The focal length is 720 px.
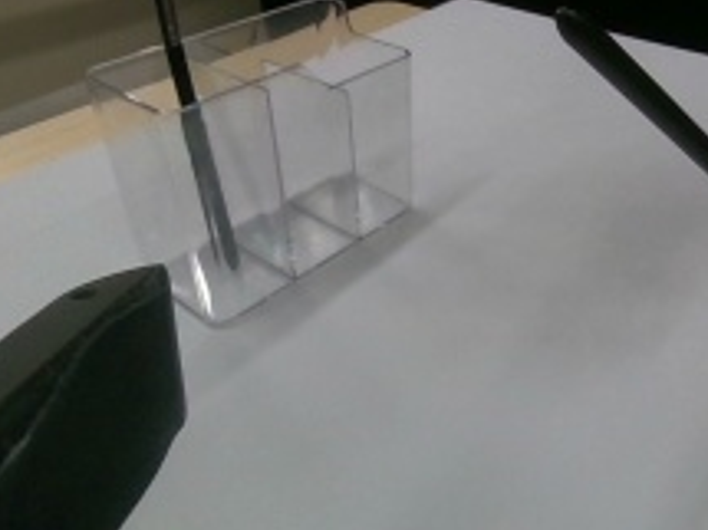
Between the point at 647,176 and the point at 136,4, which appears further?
the point at 136,4

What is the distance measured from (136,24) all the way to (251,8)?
0.309 meters

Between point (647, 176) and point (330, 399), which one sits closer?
point (330, 399)

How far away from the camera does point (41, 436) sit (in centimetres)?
6.8

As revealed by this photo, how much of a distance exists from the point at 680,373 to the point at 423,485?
11.3 centimetres

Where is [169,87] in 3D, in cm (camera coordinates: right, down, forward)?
(-7.6, -7.5, 31.0)

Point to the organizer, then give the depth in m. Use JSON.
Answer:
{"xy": [255, 146], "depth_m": 0.283}

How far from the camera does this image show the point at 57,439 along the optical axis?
0.230ft

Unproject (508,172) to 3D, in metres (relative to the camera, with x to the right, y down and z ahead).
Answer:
(0.089, -0.052, 0.399)

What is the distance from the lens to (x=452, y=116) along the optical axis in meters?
0.460

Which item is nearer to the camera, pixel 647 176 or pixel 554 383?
pixel 554 383

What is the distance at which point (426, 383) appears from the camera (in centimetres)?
27.8

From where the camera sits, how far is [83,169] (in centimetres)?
43.1

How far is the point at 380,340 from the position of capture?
29.9 centimetres

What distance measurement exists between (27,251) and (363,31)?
1.289 ft

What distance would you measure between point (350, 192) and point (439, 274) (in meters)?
0.056

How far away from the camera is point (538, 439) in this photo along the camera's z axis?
9.94 inches

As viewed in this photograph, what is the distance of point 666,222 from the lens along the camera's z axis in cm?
35.2
